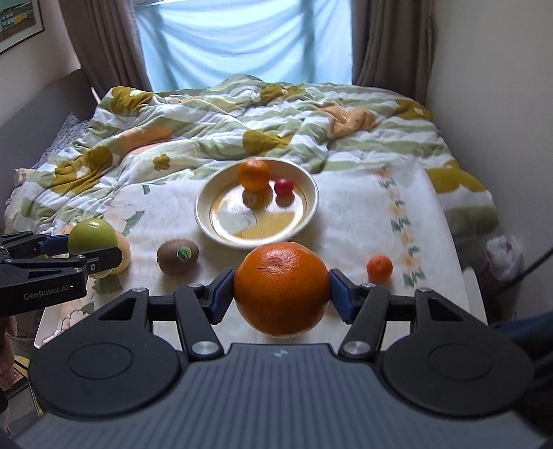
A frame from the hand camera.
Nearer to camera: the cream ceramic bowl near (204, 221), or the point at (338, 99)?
the cream ceramic bowl near (204, 221)
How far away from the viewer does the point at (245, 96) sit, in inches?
roughly 44.0in
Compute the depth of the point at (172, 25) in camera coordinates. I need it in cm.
roughly 117.5cm
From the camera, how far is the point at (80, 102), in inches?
roughly 45.8in
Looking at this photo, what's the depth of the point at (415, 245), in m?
roughly 0.354m
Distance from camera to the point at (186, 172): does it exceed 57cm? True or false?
true
